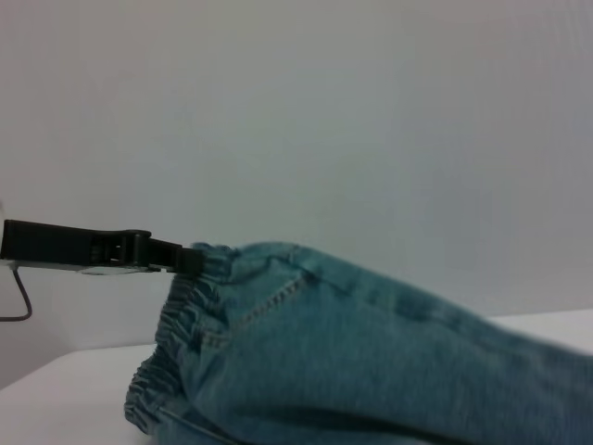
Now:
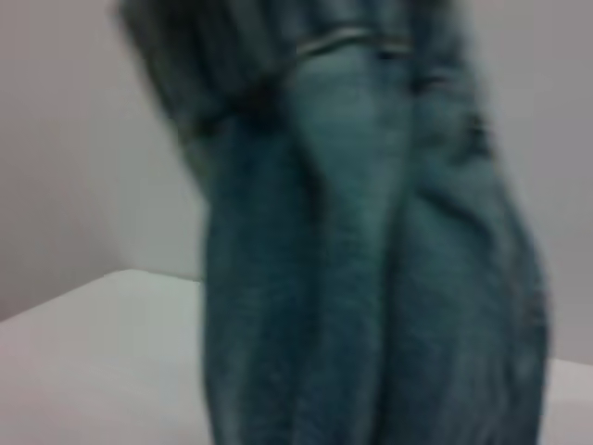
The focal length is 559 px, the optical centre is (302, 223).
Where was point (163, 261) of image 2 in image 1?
[113, 327]
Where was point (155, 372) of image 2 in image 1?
[117, 401]
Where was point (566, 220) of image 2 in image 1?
[391, 216]
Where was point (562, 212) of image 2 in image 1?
[387, 211]
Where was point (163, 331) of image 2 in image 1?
[120, 377]
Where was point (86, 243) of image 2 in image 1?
[41, 328]
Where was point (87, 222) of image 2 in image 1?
[41, 308]
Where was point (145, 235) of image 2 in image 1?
[95, 307]
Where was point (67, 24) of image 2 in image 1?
[16, 143]
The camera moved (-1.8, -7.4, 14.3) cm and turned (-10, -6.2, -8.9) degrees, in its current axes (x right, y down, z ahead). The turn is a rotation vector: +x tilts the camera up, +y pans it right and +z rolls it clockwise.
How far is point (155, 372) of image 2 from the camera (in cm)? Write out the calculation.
In image 1: (117, 401)
Lens distortion: small
With the camera's turn undone = (117, 401) rotated by (10, 6.2, 8.9) degrees = (171, 271)
Disparity in y = 271 - 372 = -101 px
Pixels from centre = 271 - 223 = 48 px
Depth = (focal length * move down - pixels from centre * move ahead) / disparity = (559 * (-7.4) - 48 * 14.3) / (-101) = (-4136.6 - 686.4) / (-101) = -4823 / (-101) = 47.8 cm
